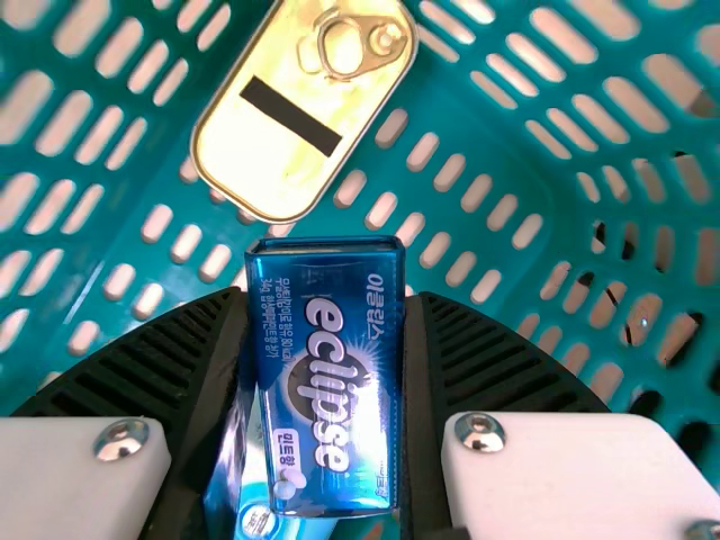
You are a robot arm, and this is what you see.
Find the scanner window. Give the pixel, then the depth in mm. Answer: I'd need a view that shows the scanner window, and this one doesn't.
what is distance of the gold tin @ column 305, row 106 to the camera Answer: I'd estimate 173 mm.
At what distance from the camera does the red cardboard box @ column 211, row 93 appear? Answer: This image doesn't seem to have a red cardboard box in it.
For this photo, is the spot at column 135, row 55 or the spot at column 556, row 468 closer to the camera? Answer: The spot at column 556, row 468, it seems.
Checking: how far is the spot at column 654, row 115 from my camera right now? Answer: 146 mm from the camera.
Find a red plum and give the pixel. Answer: The camera can't see the red plum from here.
